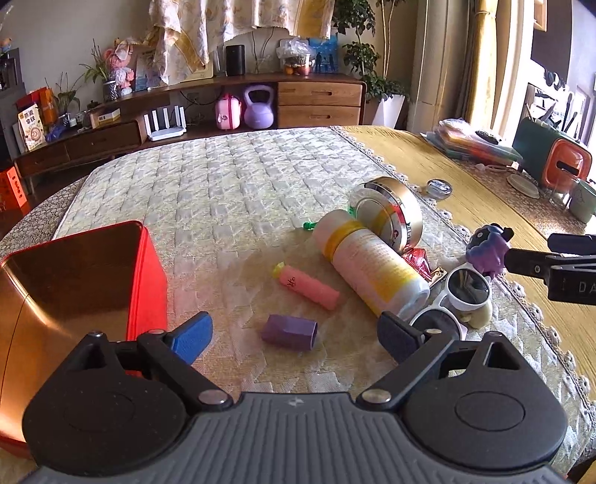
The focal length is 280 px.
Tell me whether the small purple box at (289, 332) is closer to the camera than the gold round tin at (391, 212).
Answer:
yes
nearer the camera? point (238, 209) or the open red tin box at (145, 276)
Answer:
the open red tin box at (145, 276)
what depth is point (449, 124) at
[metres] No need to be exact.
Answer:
0.53 metres
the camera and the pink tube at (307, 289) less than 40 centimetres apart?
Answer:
yes
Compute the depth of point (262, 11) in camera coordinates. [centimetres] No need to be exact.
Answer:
119 centimetres
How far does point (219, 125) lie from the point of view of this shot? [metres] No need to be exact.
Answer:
1.48 metres
